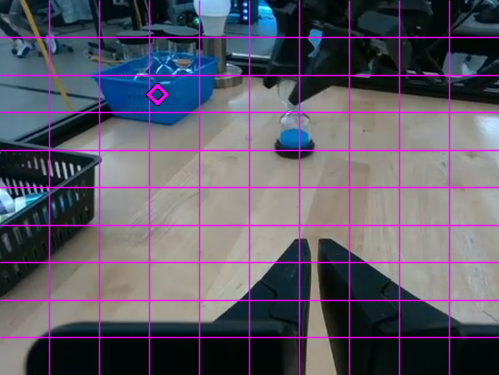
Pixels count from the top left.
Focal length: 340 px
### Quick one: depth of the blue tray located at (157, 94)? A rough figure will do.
410 mm

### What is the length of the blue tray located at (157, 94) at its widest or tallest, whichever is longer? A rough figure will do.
158 mm

